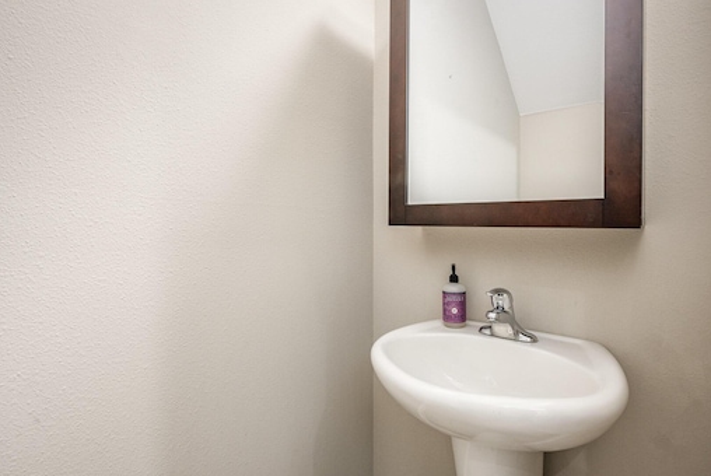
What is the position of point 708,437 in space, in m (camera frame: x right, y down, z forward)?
(0.73, 0.41, 0.76)

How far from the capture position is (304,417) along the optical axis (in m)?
1.12

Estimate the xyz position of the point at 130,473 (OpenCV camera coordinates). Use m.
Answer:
(-0.44, 0.46, 0.81)

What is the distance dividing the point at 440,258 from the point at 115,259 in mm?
815

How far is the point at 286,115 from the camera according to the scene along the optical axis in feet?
3.47

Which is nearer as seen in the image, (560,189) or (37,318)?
(37,318)

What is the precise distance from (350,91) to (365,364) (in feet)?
2.97

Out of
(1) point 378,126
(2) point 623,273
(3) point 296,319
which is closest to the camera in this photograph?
(2) point 623,273

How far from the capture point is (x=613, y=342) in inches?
34.0

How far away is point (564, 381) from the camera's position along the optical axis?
818 mm

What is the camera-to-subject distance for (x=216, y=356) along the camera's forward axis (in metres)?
0.93

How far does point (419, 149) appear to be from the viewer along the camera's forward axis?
1.15 metres

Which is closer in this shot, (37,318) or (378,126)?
(37,318)

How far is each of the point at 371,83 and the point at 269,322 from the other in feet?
2.77

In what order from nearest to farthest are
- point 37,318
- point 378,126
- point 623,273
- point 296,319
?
point 37,318, point 623,273, point 296,319, point 378,126

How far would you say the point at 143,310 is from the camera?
32.2 inches

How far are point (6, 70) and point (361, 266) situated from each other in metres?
0.94

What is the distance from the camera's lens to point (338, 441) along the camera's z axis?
1.22 metres

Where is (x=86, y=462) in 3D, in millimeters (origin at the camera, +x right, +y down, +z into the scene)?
(-487, 408, 751)

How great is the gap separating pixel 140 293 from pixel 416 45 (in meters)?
0.98

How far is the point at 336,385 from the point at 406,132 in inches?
31.5

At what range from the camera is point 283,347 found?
42.2 inches
